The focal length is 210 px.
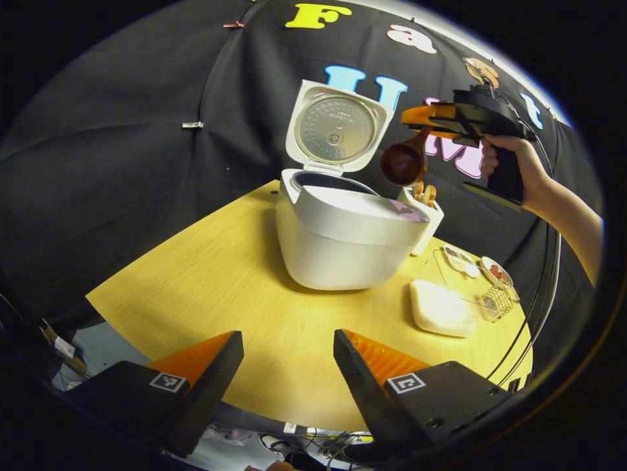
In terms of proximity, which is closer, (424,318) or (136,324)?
(136,324)

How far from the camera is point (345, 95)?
1.222 feet

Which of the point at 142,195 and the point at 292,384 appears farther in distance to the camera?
the point at 142,195

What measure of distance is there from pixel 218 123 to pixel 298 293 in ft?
2.68

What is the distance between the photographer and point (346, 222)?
253 mm

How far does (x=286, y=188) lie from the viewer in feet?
1.21

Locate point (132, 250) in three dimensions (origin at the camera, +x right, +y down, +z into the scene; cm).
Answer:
(-72.0, 6.6, 60.7)

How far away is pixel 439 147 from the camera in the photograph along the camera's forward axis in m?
0.64

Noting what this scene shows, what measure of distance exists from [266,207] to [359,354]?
0.55 meters

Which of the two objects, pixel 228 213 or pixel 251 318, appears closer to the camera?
pixel 251 318

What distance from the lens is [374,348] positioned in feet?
0.37

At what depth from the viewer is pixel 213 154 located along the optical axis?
0.76 m

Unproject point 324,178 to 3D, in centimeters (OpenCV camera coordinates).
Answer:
(2.9, -15.7, 49.2)

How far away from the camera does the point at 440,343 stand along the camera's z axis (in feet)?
0.99

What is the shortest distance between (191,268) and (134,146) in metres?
0.58

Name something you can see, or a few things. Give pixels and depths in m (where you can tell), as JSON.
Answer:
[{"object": "white lidded box", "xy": [441, 307], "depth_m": 0.358}, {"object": "white rice cooker", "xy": [347, 235], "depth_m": 0.265}, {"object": "dark wooden spoon", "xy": [402, 164]}, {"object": "clear container", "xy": [488, 301]}, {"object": "white toaster", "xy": [422, 206]}, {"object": "yellow table", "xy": [232, 287], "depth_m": 0.317}]

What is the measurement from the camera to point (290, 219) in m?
0.33

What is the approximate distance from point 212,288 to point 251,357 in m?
0.14
